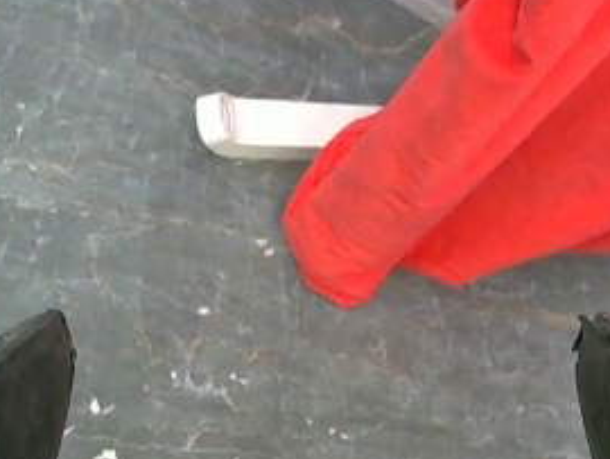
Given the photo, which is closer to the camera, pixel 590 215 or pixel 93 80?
pixel 590 215

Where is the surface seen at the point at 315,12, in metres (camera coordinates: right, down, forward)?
(0.007, -0.140, 0.572)

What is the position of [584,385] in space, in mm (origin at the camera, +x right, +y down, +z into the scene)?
(47, 26, 145)

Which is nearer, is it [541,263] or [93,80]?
[93,80]

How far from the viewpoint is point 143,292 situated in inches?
18.23

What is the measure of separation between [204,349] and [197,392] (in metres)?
0.02

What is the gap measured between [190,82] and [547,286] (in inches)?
10.04

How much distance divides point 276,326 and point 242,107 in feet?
0.41

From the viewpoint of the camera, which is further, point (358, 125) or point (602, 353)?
point (358, 125)

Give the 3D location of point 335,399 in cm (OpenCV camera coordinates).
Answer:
(1.7, 9.2, 47.9)

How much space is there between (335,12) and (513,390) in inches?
10.44

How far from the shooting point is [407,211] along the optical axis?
381 millimetres

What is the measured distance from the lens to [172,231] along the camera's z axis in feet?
1.58

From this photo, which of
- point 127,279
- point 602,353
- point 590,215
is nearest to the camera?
point 602,353

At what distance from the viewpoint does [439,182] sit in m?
0.35

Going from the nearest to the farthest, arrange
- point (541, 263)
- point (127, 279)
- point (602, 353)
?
point (602, 353)
point (127, 279)
point (541, 263)

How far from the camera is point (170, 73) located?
0.52 m

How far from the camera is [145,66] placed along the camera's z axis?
0.51 metres

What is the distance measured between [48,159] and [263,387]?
0.17 meters

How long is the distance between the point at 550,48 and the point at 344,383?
0.26 metres

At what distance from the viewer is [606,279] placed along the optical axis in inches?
22.65

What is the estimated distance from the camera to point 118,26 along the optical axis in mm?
518

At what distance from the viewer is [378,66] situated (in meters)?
0.57
